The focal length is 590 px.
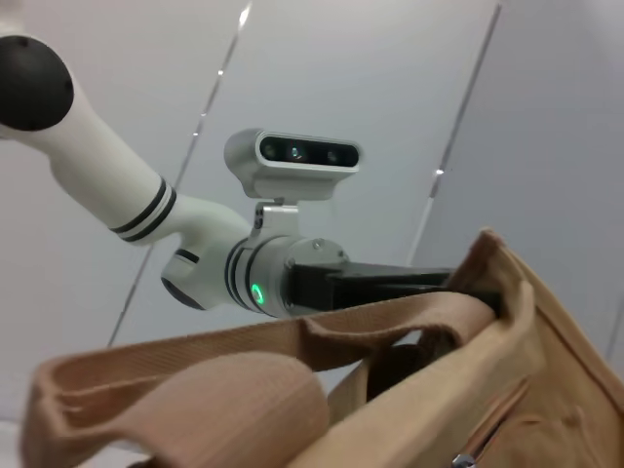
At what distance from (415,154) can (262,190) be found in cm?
66.2

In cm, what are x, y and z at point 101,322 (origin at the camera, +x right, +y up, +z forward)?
(-30.1, -12.1, 82.6)

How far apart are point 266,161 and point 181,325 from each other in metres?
0.566

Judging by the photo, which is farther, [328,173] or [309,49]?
[309,49]

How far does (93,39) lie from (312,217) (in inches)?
15.82

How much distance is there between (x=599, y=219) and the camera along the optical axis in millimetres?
748

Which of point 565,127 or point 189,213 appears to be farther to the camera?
point 565,127

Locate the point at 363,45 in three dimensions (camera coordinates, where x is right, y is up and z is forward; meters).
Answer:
(0.072, 0.307, 0.957)

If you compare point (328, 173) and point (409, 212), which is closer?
point (328, 173)

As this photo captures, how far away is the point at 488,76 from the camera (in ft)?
3.381

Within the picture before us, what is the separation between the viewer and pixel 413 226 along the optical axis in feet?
3.337

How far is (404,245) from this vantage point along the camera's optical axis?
1.012 metres

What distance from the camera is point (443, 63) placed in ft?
3.345

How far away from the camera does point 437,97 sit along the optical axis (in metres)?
1.019

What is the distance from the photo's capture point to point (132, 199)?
0.435 m

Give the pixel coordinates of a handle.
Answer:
[225,400]

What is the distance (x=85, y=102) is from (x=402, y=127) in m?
0.666

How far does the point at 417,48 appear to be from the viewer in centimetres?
99.7
